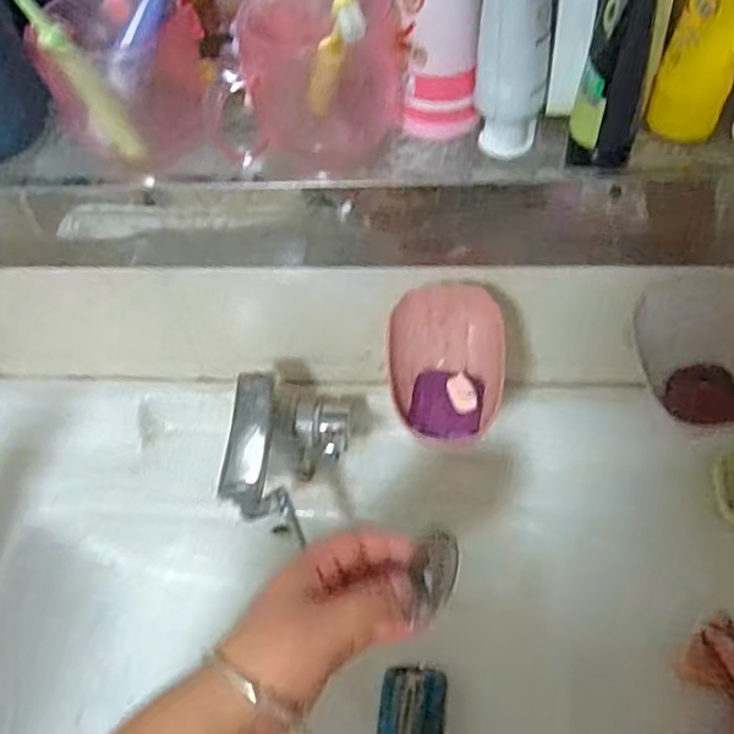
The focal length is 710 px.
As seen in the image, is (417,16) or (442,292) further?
(442,292)

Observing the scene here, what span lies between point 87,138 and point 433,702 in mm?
544

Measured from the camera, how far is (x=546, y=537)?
0.657m

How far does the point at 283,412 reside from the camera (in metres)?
0.628

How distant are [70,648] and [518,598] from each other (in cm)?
42.4

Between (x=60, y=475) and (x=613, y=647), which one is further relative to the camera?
(x=60, y=475)

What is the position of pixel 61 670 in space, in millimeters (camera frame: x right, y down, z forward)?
(-286, 284, 664)

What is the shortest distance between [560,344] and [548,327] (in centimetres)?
1.9

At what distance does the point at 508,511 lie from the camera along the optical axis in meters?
0.675

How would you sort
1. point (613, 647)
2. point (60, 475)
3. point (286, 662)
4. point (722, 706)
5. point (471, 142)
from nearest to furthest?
point (286, 662) < point (471, 142) < point (722, 706) < point (613, 647) < point (60, 475)

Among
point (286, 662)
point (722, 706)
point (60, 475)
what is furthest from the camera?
point (60, 475)

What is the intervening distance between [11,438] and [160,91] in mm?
454

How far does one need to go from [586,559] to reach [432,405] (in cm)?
22.7

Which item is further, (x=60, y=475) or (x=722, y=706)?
(x=60, y=475)

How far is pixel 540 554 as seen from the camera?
65.6 cm

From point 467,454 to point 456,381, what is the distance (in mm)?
174

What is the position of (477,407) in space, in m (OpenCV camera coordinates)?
(0.083, 0.031, 0.529)

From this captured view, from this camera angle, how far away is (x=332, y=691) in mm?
670

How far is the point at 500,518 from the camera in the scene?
0.677 metres

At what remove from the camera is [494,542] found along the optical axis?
2.218ft

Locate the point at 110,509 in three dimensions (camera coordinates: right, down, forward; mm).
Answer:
(-255, 142, 705)

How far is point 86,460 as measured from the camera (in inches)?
27.64

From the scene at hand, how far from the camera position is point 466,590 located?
67.5cm
